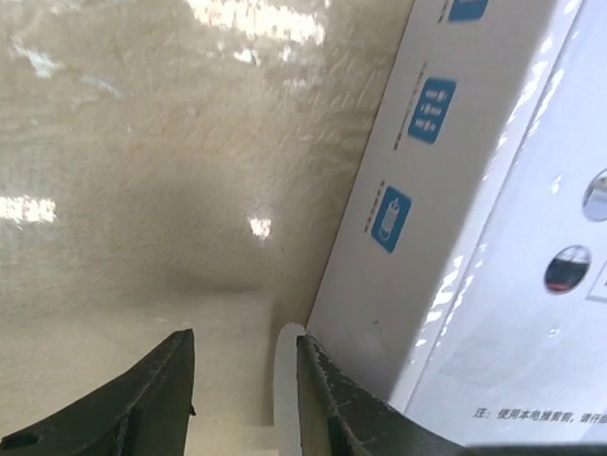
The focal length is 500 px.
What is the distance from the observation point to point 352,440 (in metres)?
0.071

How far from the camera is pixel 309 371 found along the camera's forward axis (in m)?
0.112

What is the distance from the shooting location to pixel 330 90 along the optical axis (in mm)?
154

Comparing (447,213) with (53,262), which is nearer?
(447,213)

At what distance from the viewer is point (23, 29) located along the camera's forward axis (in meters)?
0.124

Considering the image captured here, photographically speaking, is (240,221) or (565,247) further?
(240,221)

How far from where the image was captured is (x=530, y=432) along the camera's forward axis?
0.147 metres

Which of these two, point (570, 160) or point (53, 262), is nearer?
point (570, 160)

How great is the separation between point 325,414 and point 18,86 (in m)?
0.114

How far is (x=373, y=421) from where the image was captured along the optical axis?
8.2 cm

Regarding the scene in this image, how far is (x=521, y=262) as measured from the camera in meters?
0.123

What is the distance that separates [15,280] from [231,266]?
6.7cm

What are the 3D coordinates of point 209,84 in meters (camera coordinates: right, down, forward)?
(-0.027, -0.041, 0.142)

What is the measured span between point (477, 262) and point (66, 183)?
0.372 feet

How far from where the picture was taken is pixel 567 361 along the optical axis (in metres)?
0.140

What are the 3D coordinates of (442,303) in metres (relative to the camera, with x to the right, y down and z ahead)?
(0.034, 0.018, 0.121)

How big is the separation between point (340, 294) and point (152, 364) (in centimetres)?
7.0
